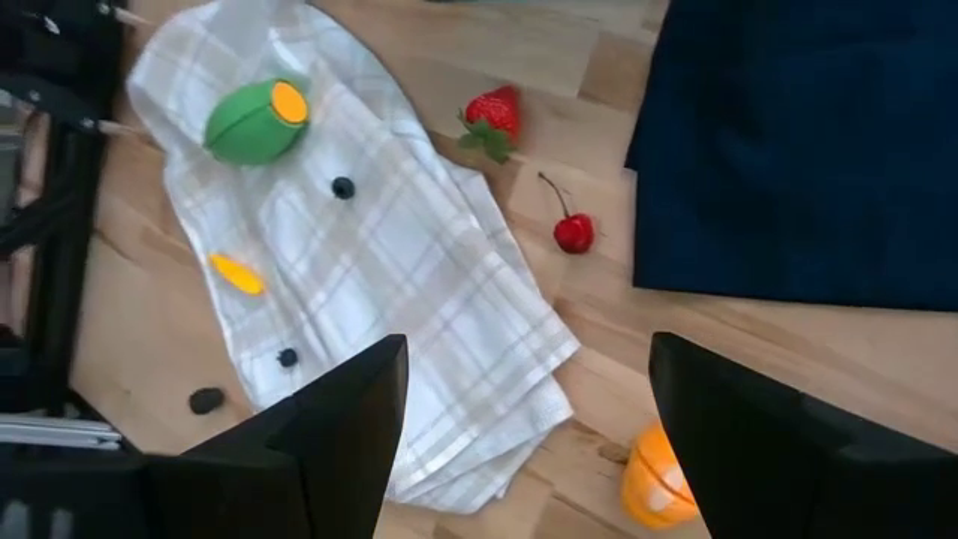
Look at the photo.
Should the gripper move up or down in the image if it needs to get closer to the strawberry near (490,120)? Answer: up
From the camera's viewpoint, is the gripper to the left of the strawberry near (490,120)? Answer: no
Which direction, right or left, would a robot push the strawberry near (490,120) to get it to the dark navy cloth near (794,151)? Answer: right
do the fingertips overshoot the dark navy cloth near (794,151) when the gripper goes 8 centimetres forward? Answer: no
